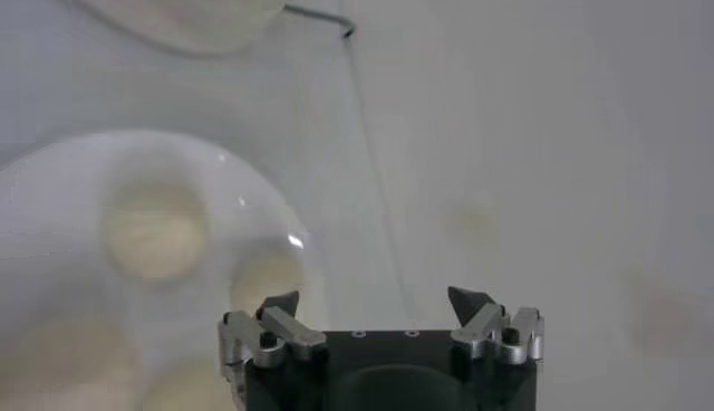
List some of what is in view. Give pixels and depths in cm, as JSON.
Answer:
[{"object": "plate", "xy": [240, 179], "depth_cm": 37.4}]

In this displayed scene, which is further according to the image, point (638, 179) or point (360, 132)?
point (360, 132)

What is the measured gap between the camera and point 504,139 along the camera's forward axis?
513 millimetres

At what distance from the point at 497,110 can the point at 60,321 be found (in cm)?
53.0

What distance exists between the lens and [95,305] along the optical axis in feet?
0.868

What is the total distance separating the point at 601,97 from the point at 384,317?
1.320 feet

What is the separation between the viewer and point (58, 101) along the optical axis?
11.15 inches

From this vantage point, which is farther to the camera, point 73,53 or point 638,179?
point 638,179

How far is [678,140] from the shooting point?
0.409 meters

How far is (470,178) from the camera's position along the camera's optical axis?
0.538 metres

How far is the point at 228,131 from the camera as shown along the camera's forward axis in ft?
1.315

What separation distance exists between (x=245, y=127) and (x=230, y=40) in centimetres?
10.6

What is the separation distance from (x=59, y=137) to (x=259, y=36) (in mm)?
279

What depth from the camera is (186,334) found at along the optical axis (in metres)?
0.310

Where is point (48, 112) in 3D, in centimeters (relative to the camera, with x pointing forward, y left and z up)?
(27.6, 23.6, 7.6)

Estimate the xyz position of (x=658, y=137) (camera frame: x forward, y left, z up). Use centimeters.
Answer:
(41.9, -34.4, 8.5)

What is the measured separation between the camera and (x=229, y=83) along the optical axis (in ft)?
1.370

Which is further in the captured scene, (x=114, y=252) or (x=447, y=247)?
(x=447, y=247)
